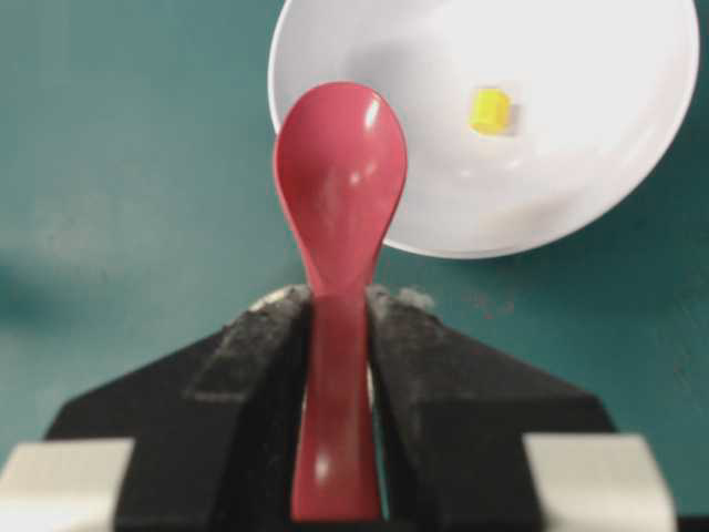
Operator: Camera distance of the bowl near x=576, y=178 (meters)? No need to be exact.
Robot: 0.28 meters
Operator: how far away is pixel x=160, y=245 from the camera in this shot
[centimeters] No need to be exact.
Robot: 35 centimeters
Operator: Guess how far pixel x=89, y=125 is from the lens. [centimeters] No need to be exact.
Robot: 37 centimeters
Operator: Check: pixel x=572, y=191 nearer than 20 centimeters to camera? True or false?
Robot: false
